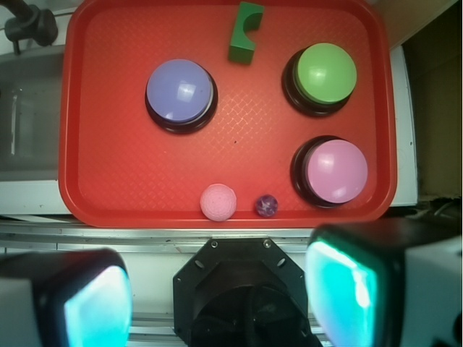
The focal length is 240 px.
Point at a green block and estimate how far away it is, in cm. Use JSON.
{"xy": [238, 40], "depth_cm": 27.3}
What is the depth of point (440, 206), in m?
0.278
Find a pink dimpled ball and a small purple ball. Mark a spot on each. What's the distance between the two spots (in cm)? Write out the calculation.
Pink dimpled ball: pixel (218, 202), depth ≈ 26.4 cm
Small purple ball: pixel (267, 206), depth ≈ 27.4 cm
Difference in the image plane ≈ 5.7 cm
Depth difference = 27.4 - 26.4 = 1.0 cm
Total distance = √(difference in the image plane² + depth difference²) = √(5.7² + 1.0²) = 5.8 cm
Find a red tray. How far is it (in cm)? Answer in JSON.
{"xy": [109, 181], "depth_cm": 28.5}
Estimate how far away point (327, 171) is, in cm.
25.6
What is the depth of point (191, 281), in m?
0.260
